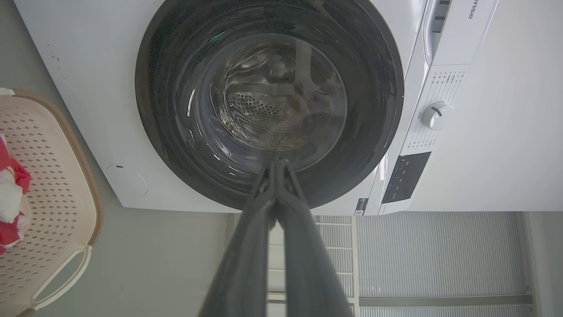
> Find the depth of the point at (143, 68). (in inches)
~14.8 in
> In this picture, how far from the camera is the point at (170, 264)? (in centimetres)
~93.9 cm
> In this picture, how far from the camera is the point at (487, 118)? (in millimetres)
~471 mm
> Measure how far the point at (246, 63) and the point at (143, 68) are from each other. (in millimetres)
~190 mm
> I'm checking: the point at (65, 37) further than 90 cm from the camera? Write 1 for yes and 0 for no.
0
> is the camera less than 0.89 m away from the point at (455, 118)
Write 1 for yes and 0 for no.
1
